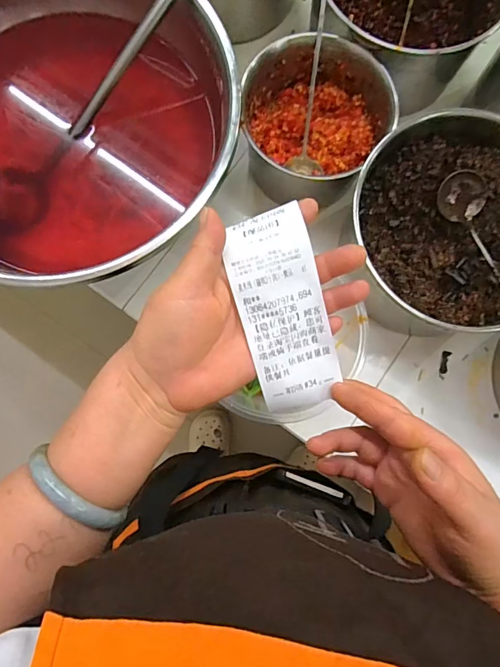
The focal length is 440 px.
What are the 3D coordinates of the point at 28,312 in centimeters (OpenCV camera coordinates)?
(-72.9, -7.0, 145.3)

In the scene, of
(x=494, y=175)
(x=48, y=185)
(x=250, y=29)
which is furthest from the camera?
(x=250, y=29)

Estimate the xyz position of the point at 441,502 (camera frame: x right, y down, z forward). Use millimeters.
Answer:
(102, 90, 236)

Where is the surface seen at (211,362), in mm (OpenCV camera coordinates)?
(-24, 18, 276)

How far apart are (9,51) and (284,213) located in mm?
431

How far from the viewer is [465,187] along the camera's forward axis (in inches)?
18.22

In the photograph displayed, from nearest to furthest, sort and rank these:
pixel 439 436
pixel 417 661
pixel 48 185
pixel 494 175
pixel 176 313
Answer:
pixel 417 661 < pixel 176 313 < pixel 439 436 < pixel 494 175 < pixel 48 185

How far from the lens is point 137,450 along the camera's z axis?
0.900 feet

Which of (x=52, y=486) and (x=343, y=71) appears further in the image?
(x=343, y=71)

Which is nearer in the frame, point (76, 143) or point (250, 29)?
point (76, 143)

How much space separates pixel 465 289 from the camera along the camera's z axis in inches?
18.05

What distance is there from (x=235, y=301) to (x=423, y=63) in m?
0.41

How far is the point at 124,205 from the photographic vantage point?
0.51 meters

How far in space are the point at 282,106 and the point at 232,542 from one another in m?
0.48

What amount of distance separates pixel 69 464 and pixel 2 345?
1366 mm

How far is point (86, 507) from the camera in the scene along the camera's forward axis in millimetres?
263

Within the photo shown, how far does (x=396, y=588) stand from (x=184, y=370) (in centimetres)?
15.8

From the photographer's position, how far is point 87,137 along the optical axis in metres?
0.49

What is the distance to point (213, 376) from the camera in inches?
10.91

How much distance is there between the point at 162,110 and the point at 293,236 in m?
0.34

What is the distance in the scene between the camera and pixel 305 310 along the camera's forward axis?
0.29 meters

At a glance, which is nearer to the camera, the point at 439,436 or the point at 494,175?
the point at 439,436

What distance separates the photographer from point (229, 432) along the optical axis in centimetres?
126.7
